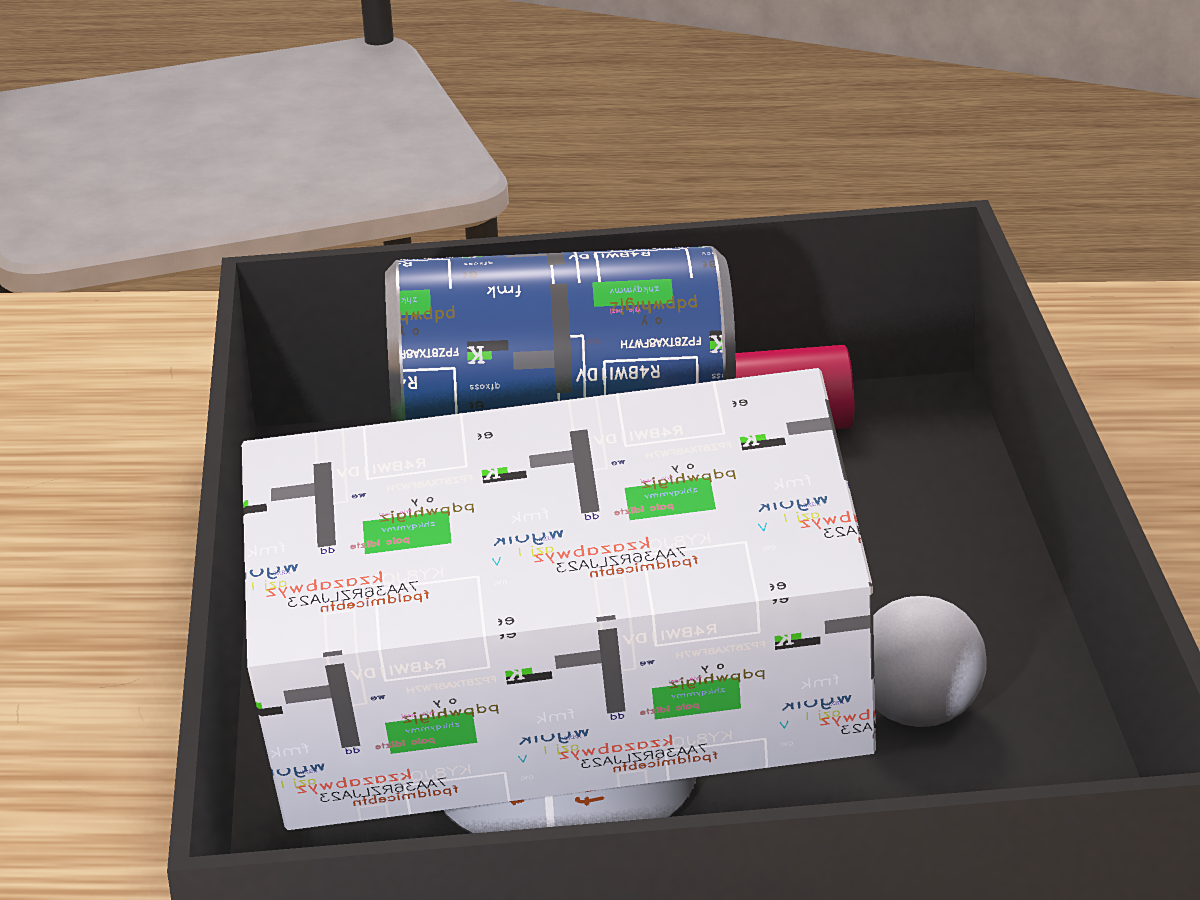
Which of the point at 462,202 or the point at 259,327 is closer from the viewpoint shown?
the point at 259,327

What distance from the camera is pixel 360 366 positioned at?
118.4 cm

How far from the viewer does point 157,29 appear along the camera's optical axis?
168.17 inches

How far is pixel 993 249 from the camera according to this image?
1.140m

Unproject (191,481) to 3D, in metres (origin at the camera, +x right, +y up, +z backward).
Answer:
(-0.158, -0.012, -1.163)

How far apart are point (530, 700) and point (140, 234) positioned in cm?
169.1

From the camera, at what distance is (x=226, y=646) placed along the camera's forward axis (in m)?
0.985

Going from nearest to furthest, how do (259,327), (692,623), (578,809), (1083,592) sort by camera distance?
(692,623) < (578,809) < (1083,592) < (259,327)

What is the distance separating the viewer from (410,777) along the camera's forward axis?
89.3 centimetres

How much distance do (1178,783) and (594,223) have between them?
2.807 m

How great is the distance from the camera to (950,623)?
0.965 metres

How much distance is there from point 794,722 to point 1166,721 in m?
0.115

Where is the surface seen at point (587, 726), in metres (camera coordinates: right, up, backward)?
(-0.004, -0.082, -0.885)

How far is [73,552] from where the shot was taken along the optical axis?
1119mm

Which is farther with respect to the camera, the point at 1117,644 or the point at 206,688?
the point at 1117,644

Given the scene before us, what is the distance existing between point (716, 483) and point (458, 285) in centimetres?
19.5

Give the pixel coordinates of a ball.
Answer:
(926,661)

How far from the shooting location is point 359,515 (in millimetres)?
894
